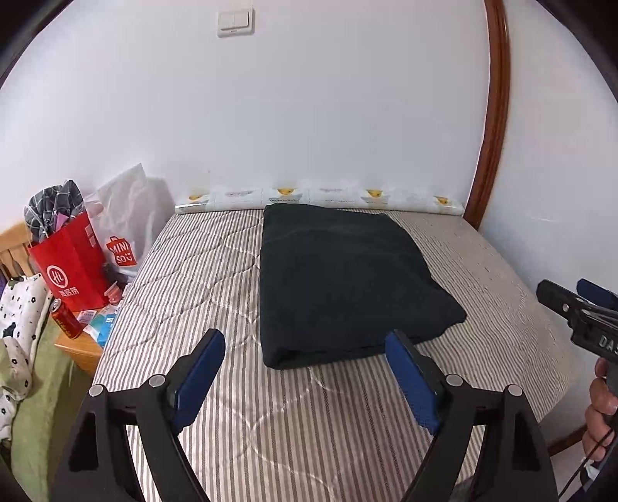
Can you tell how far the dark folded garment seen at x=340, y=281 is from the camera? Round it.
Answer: 31 cm
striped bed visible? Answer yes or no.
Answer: yes
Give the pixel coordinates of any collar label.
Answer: no collar label visible
